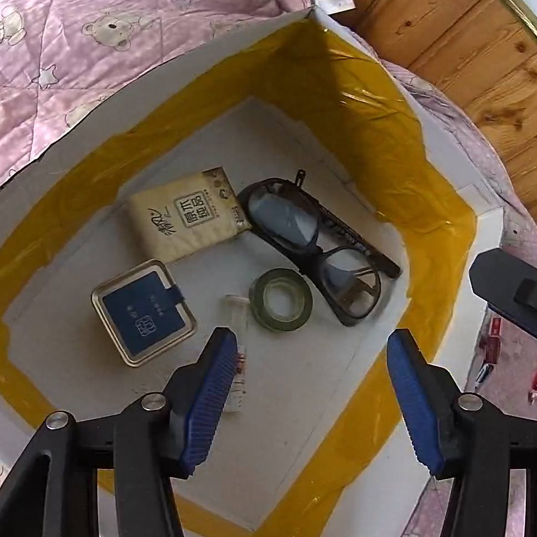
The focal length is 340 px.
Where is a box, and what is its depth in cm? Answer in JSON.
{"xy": [309, 483], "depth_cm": 18.9}
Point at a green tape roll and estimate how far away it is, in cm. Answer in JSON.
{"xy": [278, 280], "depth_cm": 25.8}
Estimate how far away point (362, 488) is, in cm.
15.5
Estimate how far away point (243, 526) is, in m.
0.175
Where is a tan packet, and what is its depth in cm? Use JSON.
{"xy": [188, 214], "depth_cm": 21.9}
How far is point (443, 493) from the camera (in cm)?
26.9
